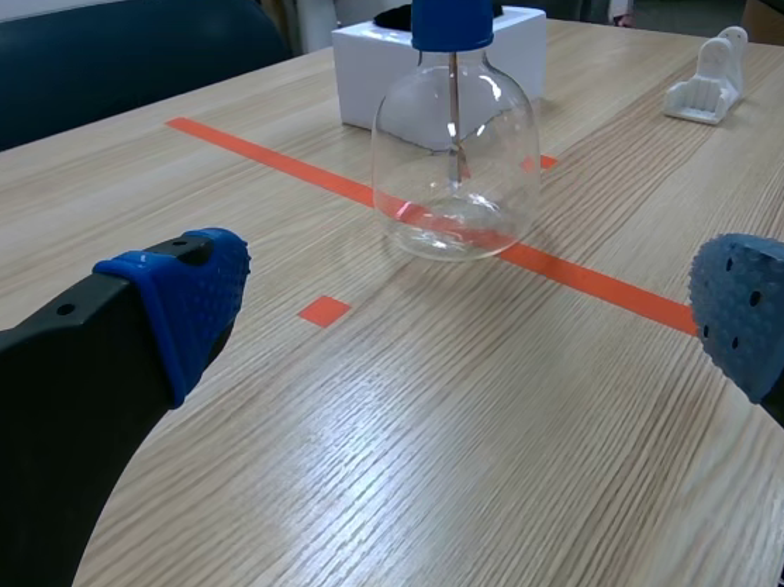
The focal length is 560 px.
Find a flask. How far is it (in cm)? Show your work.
Position in the image: (453, 154)
Endpoints: (382, 99), (528, 99)
Size in the image = 528 − 382 = 146 px
Actual size ≈ 7.5 cm
Depth = focal length × actual size ÷ size in the image = 560 × 7.5 ÷ 146 = 28.8 cm
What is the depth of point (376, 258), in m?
0.315
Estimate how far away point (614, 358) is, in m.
0.244
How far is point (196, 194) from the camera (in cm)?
38.9
